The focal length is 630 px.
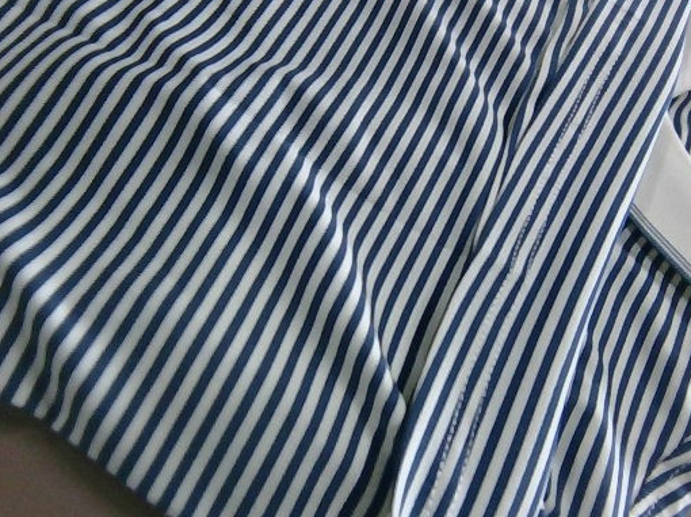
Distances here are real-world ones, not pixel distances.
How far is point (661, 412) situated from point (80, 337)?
0.610 ft

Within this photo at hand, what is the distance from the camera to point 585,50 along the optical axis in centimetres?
26.4

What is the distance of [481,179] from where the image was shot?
228 mm

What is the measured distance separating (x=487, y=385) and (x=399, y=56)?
128 mm

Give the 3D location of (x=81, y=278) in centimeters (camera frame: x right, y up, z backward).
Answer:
(-7.5, -0.6, -17.8)

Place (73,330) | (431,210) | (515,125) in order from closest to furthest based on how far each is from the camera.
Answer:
(73,330)
(431,210)
(515,125)

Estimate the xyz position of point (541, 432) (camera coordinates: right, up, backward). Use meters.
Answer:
(0.060, -0.053, -0.193)

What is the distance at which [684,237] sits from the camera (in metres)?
0.239

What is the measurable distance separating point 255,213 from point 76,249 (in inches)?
2.10

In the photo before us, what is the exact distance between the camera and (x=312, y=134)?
0.703ft

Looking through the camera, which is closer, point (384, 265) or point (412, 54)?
point (384, 265)

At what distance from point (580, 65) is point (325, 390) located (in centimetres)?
17.5

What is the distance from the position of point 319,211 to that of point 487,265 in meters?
0.060

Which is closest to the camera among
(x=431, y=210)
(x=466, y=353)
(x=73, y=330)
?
(x=73, y=330)

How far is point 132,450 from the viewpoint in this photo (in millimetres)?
169

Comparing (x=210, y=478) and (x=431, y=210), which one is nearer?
(x=210, y=478)

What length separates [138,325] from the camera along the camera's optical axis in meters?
0.175

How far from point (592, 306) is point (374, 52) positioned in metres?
0.124

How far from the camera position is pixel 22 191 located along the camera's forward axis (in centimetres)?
18.4

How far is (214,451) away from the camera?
0.568 feet

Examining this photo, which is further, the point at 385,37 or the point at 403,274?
the point at 385,37

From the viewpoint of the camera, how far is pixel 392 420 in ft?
0.605

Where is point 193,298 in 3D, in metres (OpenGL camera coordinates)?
(-0.044, -0.011, -0.180)
